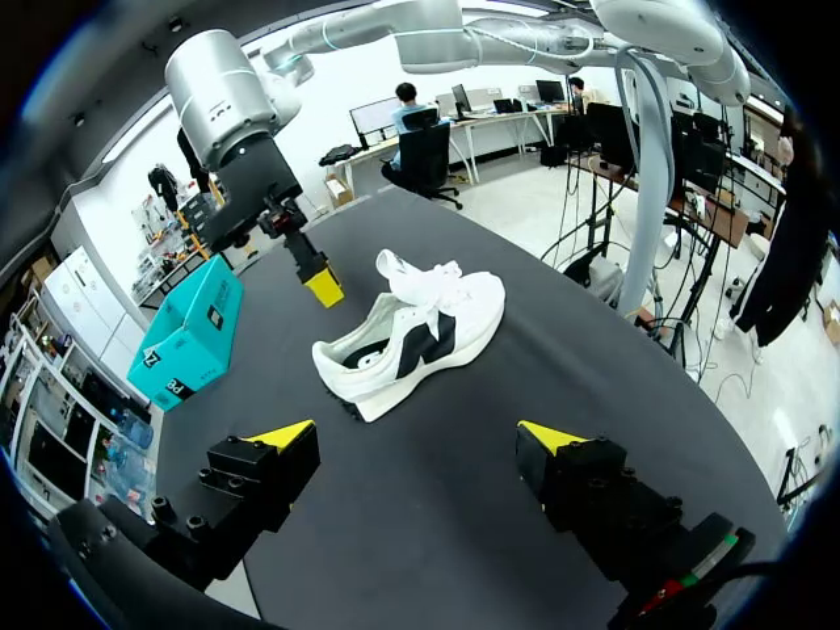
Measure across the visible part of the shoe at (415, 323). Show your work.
Actual size ≈ 23.2 cm
Endpoints: (355, 405), (457, 268)
Size in pixels = √((457 − 355)² + (405 − 268)²) = 171 px
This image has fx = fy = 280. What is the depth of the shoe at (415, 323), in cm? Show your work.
Distance from the camera = focal length × actual size / size in pixels = 280 × 23.2 / 171 = 38.0 cm
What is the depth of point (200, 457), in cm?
36.7
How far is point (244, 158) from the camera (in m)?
0.189
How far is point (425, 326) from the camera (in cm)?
33.8
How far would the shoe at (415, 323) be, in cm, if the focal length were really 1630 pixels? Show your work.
Distance from the camera = focal length × actual size / size in pixels = 1630 × 23.2 / 171 = 221.1 cm
